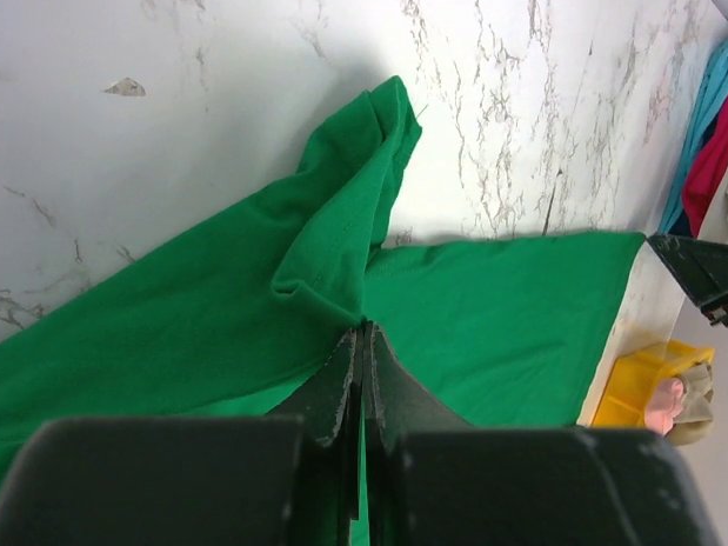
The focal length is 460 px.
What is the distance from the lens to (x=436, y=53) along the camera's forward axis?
22.6 centimetres

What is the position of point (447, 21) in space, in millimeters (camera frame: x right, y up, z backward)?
(41, 123, -225)

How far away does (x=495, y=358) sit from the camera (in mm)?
362

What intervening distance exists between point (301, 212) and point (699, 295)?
0.39 m

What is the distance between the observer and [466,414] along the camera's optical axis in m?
0.36

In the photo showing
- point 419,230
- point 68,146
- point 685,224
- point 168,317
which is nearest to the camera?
point 68,146

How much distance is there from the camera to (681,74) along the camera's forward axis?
430mm

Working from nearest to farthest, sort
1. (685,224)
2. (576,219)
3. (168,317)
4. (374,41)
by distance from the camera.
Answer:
(168,317) < (374,41) < (576,219) < (685,224)

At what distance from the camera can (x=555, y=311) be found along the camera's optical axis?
405mm

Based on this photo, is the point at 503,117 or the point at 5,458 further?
the point at 503,117

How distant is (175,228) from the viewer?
17.1 cm

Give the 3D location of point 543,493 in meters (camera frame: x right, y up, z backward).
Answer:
(0.012, -0.015, -0.030)

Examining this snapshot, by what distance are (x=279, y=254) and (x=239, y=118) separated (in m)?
0.06

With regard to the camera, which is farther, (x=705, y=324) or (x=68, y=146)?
(x=705, y=324)

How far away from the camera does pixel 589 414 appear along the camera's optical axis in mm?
582

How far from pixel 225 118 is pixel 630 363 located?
1.908 ft

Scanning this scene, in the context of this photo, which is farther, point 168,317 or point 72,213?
point 168,317

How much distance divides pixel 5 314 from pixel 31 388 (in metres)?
0.03

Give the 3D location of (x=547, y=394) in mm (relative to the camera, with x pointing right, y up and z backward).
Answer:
(184, -122, -459)

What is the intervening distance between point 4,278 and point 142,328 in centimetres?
4.4

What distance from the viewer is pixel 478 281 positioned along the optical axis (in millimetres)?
307

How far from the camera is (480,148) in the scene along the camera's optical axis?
27.2cm

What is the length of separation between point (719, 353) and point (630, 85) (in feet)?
1.93
